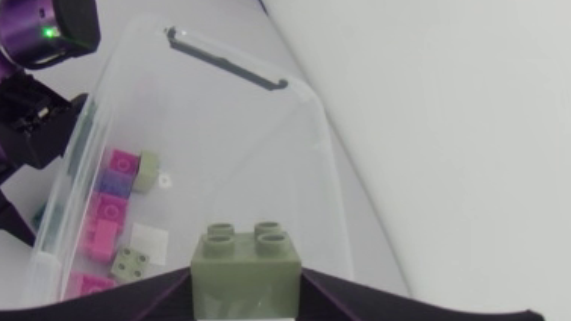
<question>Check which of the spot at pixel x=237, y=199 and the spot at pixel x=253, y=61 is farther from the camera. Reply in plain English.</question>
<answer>The spot at pixel x=237, y=199, by depth.</answer>
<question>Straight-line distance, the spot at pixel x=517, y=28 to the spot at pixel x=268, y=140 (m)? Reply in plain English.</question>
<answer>I'd say 0.421 m.</answer>
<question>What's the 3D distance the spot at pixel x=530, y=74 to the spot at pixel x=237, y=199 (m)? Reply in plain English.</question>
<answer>roughly 0.461 m</answer>
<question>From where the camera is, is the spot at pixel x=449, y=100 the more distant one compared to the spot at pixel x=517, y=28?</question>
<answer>yep</answer>
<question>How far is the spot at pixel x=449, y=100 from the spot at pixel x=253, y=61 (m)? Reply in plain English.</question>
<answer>0.352 m or so.</answer>
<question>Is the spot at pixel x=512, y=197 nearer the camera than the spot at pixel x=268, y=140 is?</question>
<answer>nope</answer>
